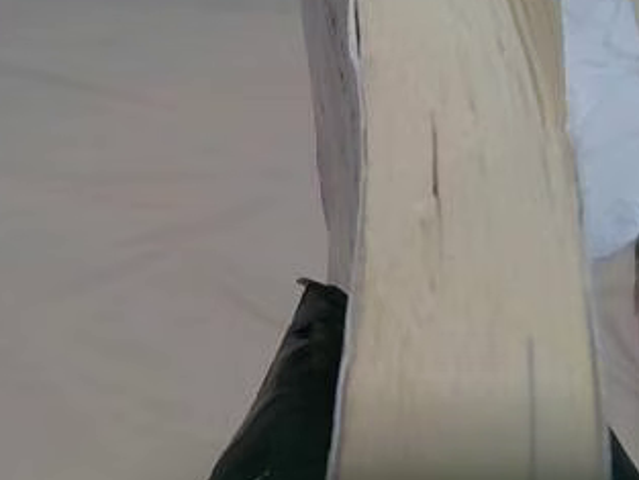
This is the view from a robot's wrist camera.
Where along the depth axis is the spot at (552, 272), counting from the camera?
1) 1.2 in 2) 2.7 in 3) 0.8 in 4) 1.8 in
2
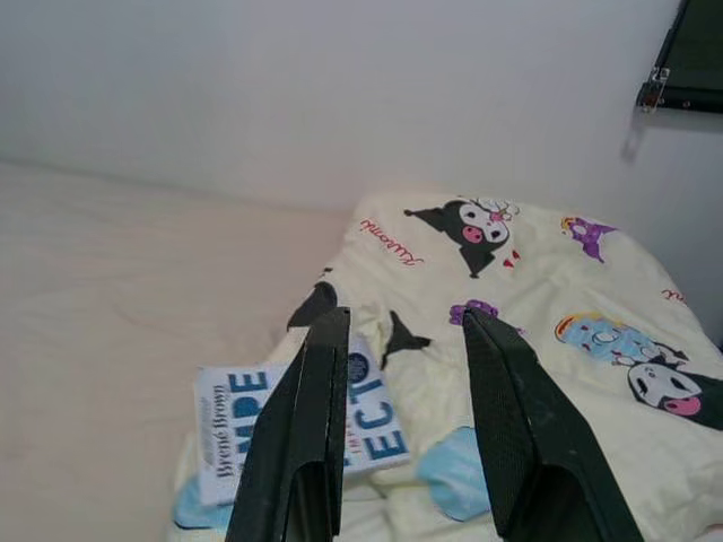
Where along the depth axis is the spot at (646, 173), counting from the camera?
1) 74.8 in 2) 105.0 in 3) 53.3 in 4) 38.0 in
4
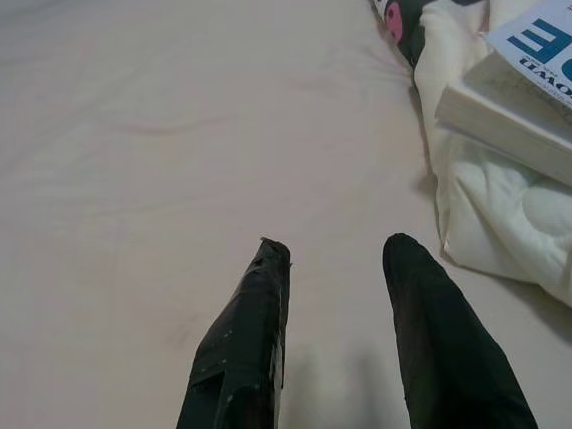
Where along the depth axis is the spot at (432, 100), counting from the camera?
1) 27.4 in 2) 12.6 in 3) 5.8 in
2
